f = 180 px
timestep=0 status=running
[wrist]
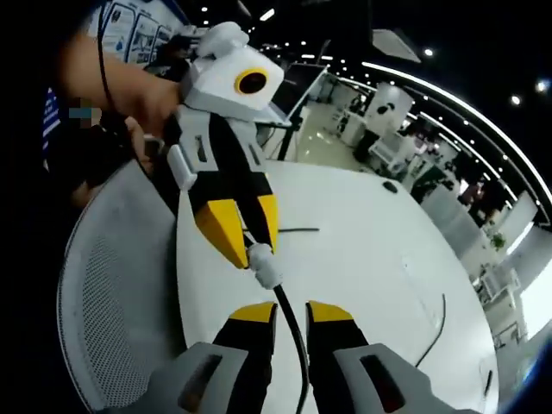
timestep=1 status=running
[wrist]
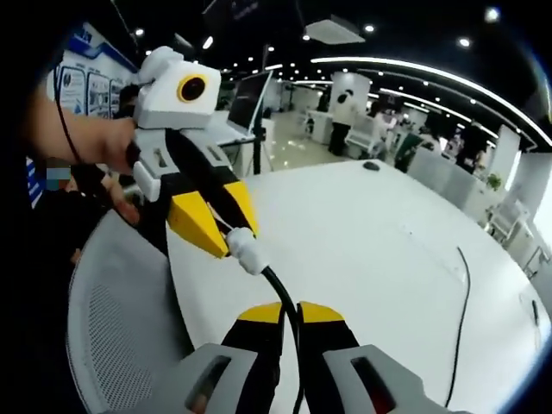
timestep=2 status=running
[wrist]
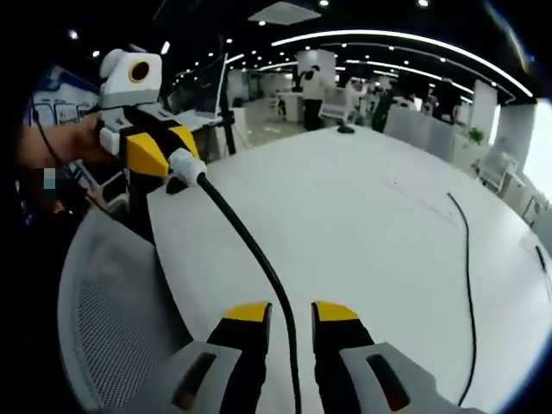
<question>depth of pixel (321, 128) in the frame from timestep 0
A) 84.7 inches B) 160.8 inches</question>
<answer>B</answer>
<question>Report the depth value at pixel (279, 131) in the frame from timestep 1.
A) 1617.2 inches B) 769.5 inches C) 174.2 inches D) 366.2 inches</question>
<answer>C</answer>
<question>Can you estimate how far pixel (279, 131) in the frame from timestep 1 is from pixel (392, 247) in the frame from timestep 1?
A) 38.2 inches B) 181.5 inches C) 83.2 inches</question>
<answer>B</answer>
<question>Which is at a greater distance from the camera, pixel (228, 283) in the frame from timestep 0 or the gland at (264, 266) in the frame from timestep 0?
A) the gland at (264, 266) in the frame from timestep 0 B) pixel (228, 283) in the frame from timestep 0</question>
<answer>B</answer>
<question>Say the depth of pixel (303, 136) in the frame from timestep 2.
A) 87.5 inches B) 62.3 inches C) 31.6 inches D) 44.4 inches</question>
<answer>C</answer>
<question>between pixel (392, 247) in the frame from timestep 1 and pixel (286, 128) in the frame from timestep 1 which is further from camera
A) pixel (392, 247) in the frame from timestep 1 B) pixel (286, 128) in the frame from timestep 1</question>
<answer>B</answer>
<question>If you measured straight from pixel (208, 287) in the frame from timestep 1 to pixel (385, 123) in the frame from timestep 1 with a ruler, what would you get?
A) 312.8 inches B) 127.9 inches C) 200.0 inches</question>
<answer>B</answer>
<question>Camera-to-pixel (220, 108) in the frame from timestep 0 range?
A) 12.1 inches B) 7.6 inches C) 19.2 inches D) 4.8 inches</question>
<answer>D</answer>
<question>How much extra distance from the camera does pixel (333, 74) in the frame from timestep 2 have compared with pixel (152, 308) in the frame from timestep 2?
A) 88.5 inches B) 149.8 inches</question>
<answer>B</answer>
